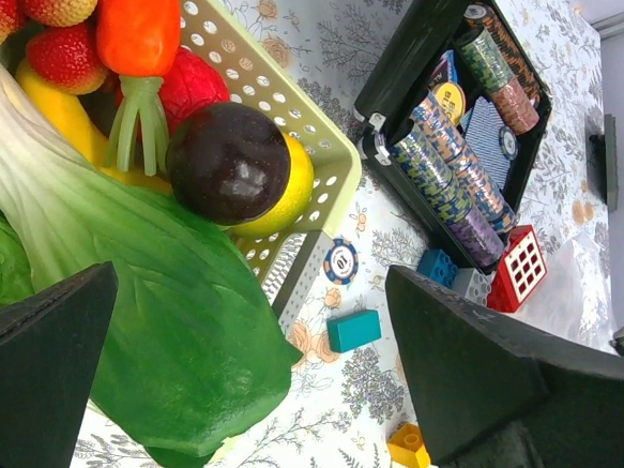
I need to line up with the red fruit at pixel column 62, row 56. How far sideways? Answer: left: 9.4 centimetres
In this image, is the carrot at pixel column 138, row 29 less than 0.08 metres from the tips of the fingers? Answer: no
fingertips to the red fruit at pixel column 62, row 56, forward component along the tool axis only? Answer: 12.5 centimetres
